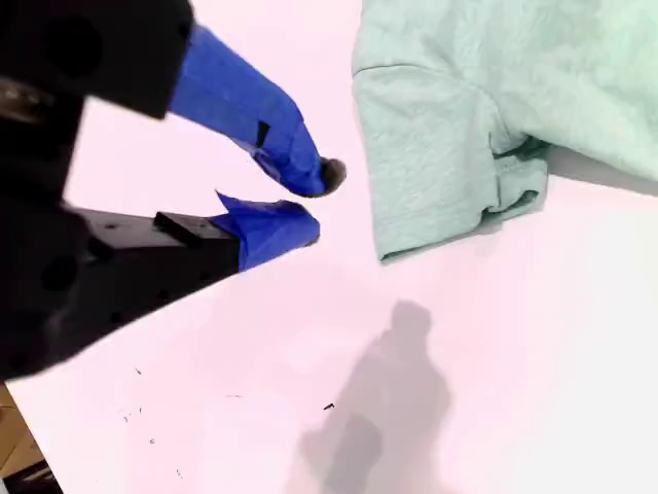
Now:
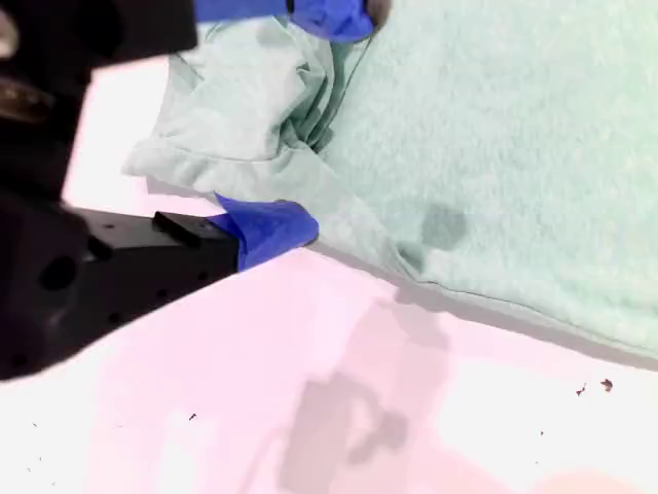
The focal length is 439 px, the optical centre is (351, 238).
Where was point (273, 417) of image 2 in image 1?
[450, 448]
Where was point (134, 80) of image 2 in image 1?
[304, 17]
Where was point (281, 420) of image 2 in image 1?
[462, 455]
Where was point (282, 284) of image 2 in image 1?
[481, 279]
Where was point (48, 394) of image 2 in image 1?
[156, 348]
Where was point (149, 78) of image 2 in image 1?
[324, 15]
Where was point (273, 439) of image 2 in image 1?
[448, 478]
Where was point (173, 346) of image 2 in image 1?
[313, 326]
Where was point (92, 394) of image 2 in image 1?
[206, 359]
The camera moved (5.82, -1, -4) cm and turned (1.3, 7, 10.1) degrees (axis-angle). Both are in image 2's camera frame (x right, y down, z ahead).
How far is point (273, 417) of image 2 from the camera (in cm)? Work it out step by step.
In image 1: (450, 448)
Lens distortion: too large to triangulate
Estimated depth: about 18.3 cm
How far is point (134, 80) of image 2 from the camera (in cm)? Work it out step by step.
In image 1: (304, 17)
Lens distortion: too large to triangulate
Estimated depth: about 28.5 cm
